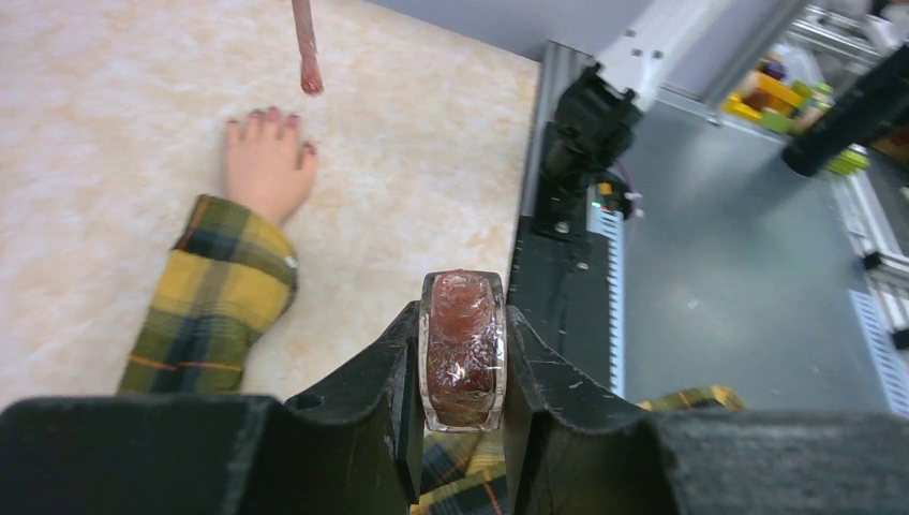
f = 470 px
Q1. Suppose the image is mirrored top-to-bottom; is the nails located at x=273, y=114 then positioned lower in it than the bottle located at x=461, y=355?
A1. yes

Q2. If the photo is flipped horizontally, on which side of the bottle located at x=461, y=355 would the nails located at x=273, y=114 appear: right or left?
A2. right

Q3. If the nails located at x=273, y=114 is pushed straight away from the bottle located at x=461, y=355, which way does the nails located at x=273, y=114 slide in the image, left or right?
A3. left

